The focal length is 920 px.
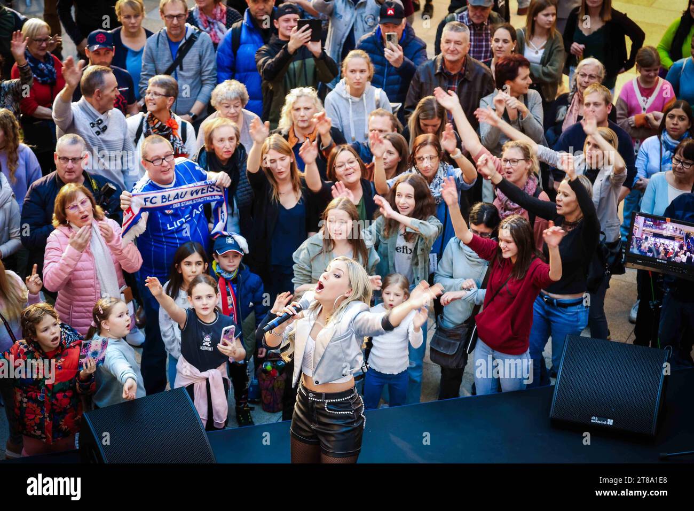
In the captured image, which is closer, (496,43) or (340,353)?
(340,353)

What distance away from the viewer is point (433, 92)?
284 inches

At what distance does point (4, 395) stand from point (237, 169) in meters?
2.15

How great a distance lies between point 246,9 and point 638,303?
4087 millimetres

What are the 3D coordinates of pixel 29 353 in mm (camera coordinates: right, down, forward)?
(-1761, 541, 5078)

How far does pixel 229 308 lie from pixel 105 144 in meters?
1.91

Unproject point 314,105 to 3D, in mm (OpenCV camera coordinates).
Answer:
(-240, -1096, 6695)

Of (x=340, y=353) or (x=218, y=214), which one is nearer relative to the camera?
(x=340, y=353)

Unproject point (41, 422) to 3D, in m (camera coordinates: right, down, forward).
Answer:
(-1.72, 0.94, 5.14)

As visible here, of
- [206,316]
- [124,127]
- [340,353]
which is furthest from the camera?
[124,127]

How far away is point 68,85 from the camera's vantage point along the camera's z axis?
263 inches

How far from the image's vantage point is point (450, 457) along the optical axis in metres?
5.02

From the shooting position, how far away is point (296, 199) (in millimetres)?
6176

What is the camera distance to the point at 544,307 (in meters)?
5.99

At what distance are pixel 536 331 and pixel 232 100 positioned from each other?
2823 mm

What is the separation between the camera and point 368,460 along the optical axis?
4977 mm

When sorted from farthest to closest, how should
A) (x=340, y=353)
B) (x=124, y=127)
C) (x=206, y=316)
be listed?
1. (x=124, y=127)
2. (x=206, y=316)
3. (x=340, y=353)

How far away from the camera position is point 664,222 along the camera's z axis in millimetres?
5781

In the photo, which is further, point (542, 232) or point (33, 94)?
point (33, 94)

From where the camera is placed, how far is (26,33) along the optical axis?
24.6 feet

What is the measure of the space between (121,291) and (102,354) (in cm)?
105

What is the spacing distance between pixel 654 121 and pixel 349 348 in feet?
14.8

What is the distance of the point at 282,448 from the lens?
16.5 ft
